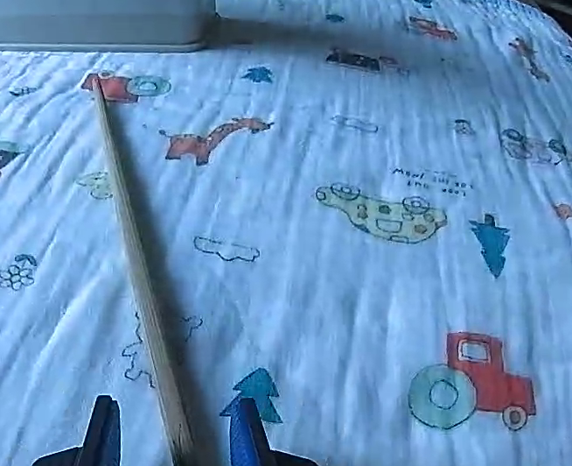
Report the depth value at the point at 187,269. Use a full sentence.

Measured from the camera, the point at 187,269 is 6.8 inches away.

Which of the two, the point at 282,352 or the point at 211,53, is further from the camera? Use a full sentence.

In terms of distance to the camera, between the point at 282,352 and the point at 211,53 the larger belongs to the point at 211,53.

The point at 337,370 and the point at 298,170: how much farther off is the second one? Use a full sentence.

From the camera, the point at 298,170 is more distant than the point at 337,370 by 2.5 inches.

What's the camera's distance to the point at 141,159? Use a full sentence.

The picture puts the point at 141,159 at a depth of 8.3 inches.

Checking: how far is the point at 211,53 from the point at 337,370? Use a full sentence.

distance from the point at 211,53 to the point at 337,370 is roughly 7.9 inches

Give me the depth of the point at 545,374. Use a full sentence.

Along the camera's viewing axis, the point at 545,374 is 6.4 inches out.

